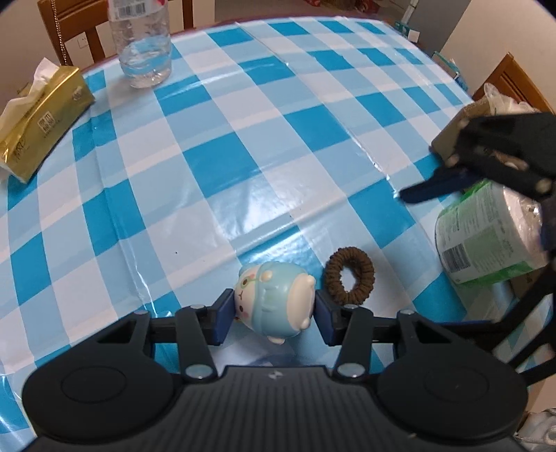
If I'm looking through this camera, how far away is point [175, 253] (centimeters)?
Around 18.8 centimeters.
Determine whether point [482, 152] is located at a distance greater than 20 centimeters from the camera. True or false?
False.
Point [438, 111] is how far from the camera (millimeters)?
About 313 millimeters.
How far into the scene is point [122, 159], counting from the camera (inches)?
Maybe 8.2 inches.
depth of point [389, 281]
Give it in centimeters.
20.5 centimeters or so.
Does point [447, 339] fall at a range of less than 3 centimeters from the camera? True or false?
False.
